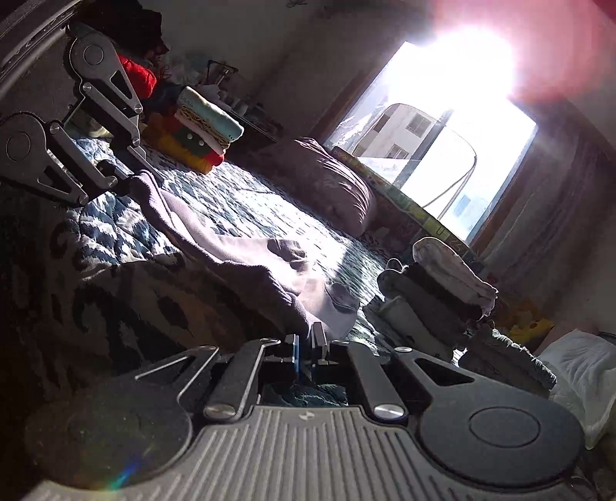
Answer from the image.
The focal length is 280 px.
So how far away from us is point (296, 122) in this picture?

212 centimeters

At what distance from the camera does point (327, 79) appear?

201 centimeters

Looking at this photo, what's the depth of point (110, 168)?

17 centimeters

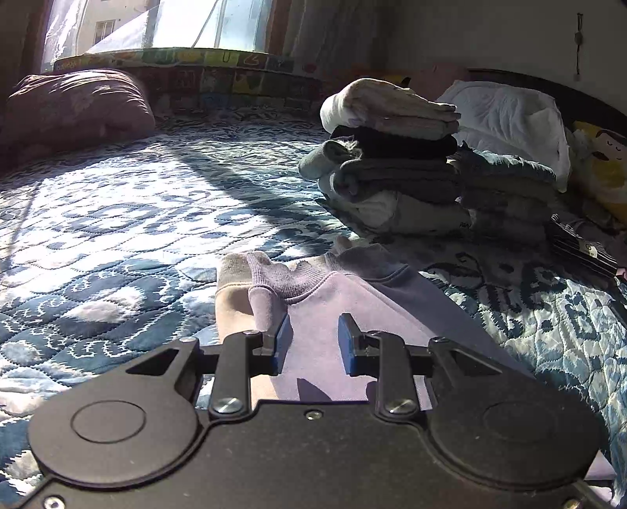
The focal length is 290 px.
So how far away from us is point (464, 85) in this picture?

92 centimeters

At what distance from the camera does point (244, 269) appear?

24 centimeters

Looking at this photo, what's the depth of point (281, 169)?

65 centimeters

